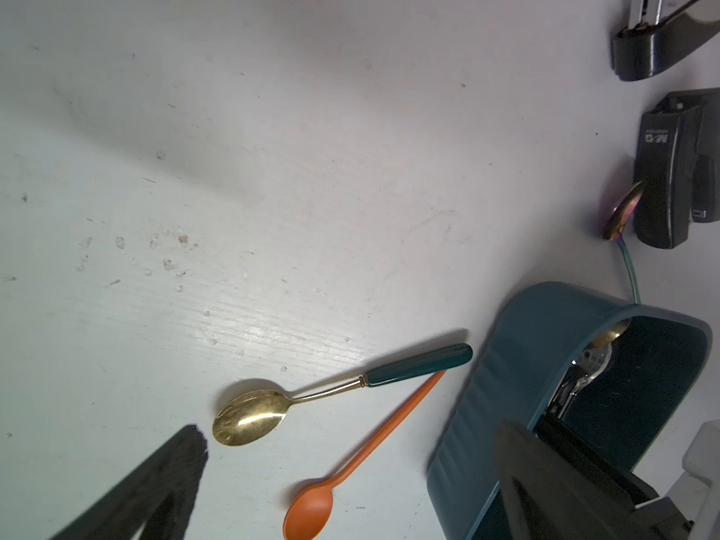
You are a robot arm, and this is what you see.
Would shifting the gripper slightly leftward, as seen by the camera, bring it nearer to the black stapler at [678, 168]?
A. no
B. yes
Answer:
A.
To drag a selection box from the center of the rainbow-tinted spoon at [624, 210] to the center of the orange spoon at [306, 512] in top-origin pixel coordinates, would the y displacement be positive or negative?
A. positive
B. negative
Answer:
A.
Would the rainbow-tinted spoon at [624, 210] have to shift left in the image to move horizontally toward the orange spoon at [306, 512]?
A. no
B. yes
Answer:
B.
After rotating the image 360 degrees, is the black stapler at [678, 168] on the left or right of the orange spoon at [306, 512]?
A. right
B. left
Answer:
A.
